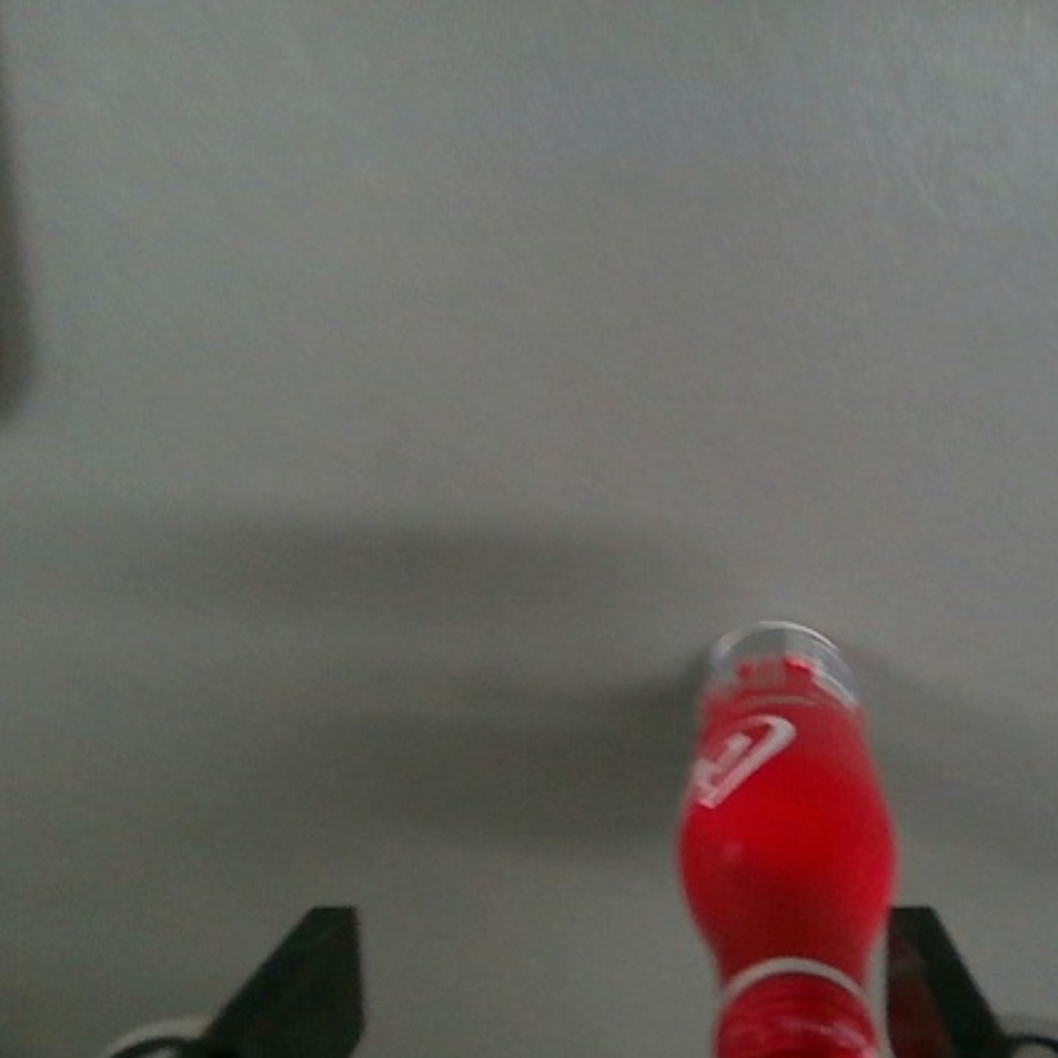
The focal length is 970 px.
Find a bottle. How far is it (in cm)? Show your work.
Pixel: (787, 837)
Edges: (687, 894), (889, 894)
Size in pixels = 889 - 687 = 202 px
True size ~ 4.4 cm
Distance = focal length * true size / size in pixels = 970 * 4.4 / 202 = 21.1 cm
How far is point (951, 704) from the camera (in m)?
0.32
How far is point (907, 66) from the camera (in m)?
0.28
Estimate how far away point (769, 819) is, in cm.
21.0
